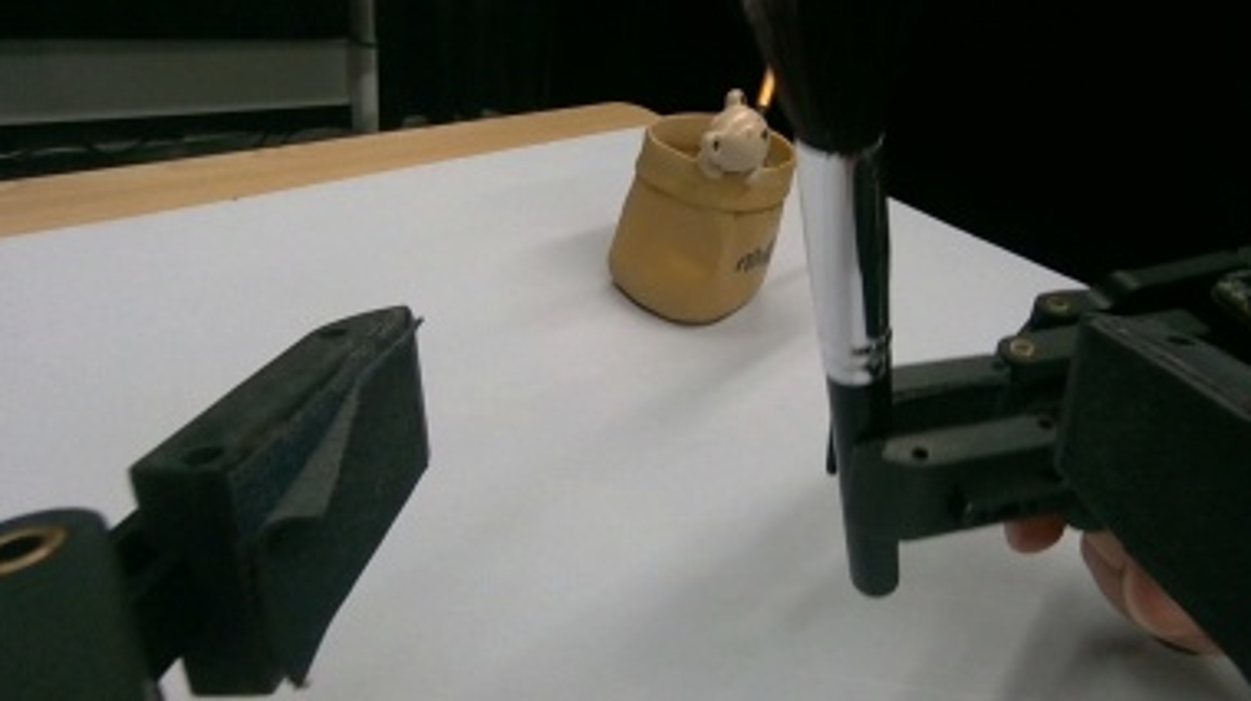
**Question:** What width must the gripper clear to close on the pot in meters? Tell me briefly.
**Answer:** Maybe 0.07 metres.

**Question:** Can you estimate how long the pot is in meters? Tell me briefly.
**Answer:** Around 0.11 metres long.

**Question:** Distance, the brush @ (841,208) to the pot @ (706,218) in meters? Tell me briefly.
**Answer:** 0.21 metres or so.

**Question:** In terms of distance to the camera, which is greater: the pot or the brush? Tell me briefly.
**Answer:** The pot lies farther out.

